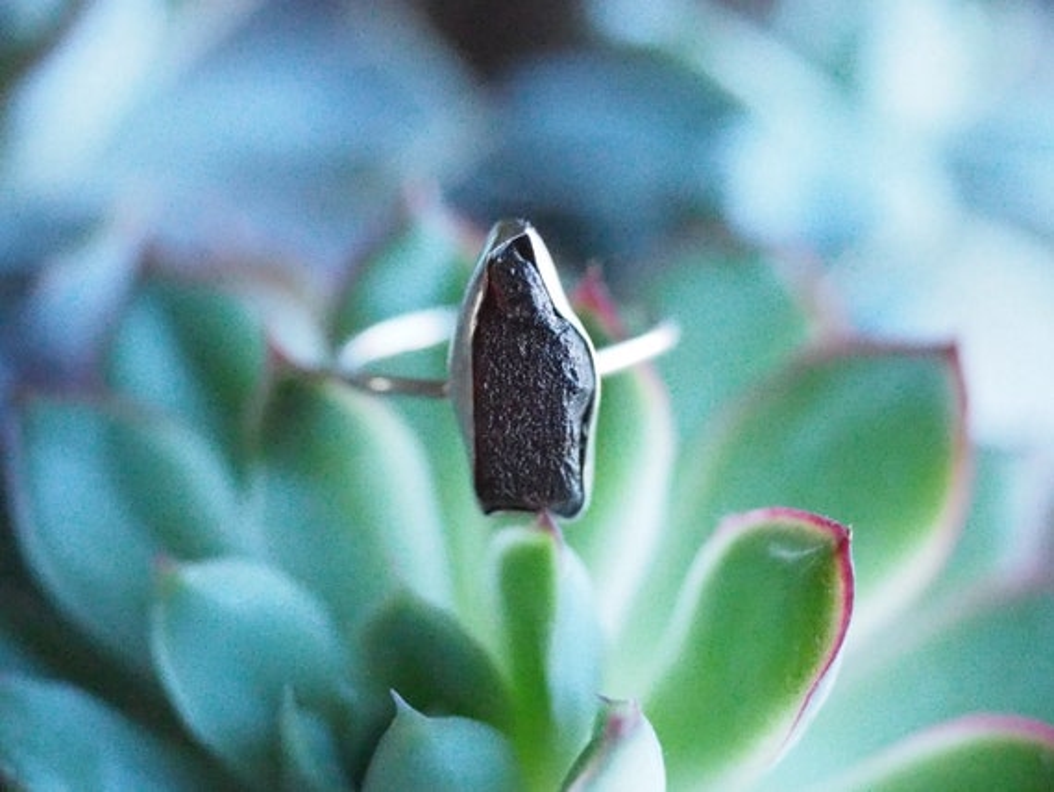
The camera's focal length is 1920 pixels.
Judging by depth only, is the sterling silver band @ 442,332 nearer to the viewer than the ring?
nope
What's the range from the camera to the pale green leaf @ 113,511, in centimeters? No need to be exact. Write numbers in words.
eleven centimetres
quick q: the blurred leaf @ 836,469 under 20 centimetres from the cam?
yep
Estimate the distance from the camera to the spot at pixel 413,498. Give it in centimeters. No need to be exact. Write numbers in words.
eleven centimetres
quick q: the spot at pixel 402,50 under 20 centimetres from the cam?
yep
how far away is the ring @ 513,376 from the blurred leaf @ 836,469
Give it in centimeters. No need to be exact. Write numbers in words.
two centimetres
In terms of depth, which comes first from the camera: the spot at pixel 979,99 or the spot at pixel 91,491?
the spot at pixel 91,491
